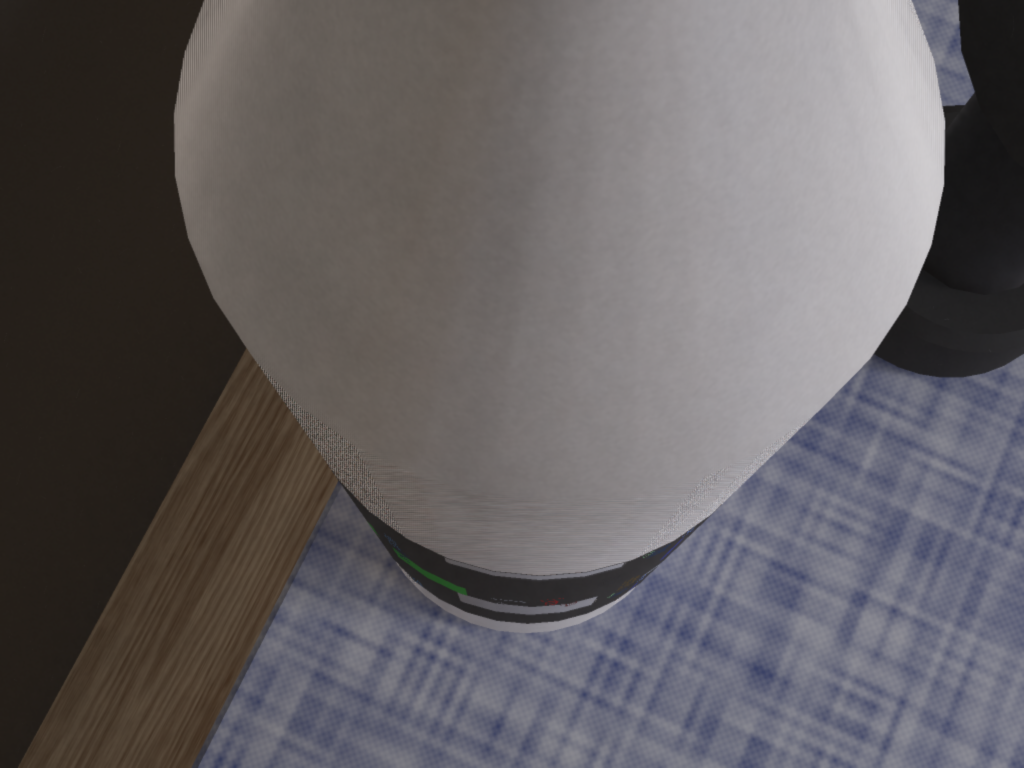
depth of the spot at (947, 94) (centimetres): 40
the spot at (947, 94) to the spot at (210, 359) straight line (centimetres): 65
sensor-to-spot at (659, 18) distance (centimetres): 10
depth difference (the spot at (1004, 94) farther than the spot at (384, 77)) (centimetres): 16
